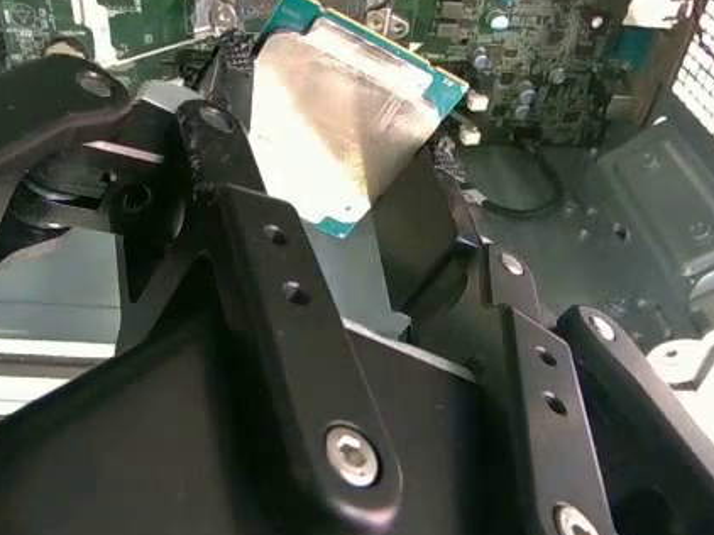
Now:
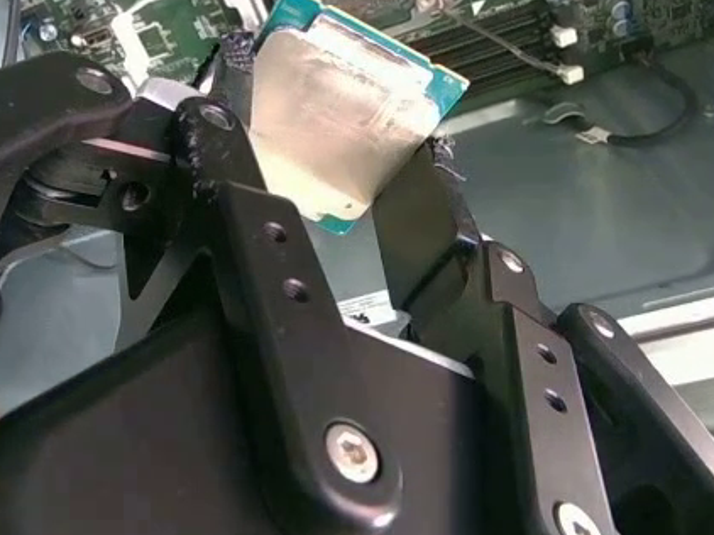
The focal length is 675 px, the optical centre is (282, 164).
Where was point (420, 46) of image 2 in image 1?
hidden
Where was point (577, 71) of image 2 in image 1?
[475, 136]
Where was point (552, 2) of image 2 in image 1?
[476, 68]
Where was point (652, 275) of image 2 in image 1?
hidden
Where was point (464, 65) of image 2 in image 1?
hidden
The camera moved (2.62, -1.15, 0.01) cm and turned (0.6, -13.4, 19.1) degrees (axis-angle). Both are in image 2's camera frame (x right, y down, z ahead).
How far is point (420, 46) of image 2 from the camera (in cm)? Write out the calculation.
Same point in image 1: hidden, so can't triangulate
Depth by eye ≈ 31.3 cm
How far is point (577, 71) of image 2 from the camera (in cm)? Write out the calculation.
Same point in image 1: (475, 136)
Lens distortion: small
Corrected for the turn = (475, 136) rotated by (-0.6, 13.4, -19.1) degrees = (637, 45)
Parallax in x = 637 - 577 = 60 px
Pixels from centre = 637 - 282 = 355 px
Depth = (focal length · move right - pixels from centre · move ahead) / parallax = (675 · 2.62 - 355 · 0.01) / 60 = (1768.5 - 3.55) / 60 = 1764.95 / 60 = 29.4 cm
